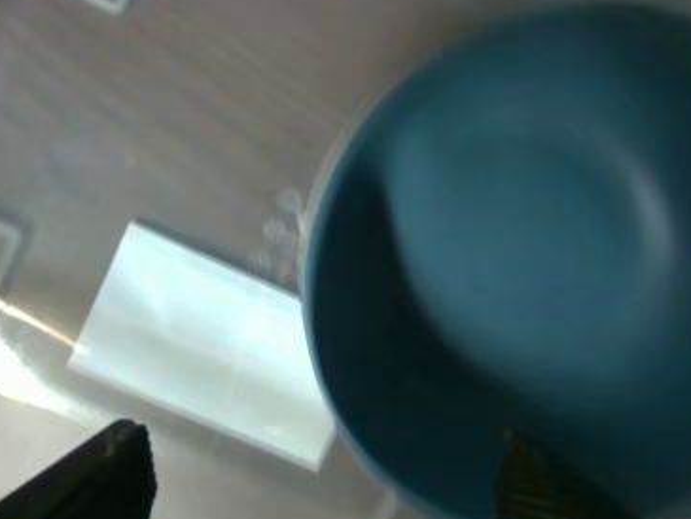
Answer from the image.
How far back from the lens is the spot at pixel (201,311)? Answer in inches. Answer in JSON. -> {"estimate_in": 10.9}
Depth to the spot at pixel (549,216), please. Answer in inches. Answer in JSON. -> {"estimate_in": 9.6}
From the camera, how far is the spot at pixel (671,6)? Answer in inches. Answer in JSON. -> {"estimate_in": 10.9}
camera to the spot at pixel (604,2) distance pls
Answer in inches. Answer in JSON. -> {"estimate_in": 10.7}
What's the distance to the spot at pixel (78,178) from the camera position? Answer in inches. Answer in JSON. -> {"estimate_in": 10.3}
What distance separates the spot at pixel (146,324) from the camera? Answer in inches. Answer in JSON. -> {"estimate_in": 10.9}
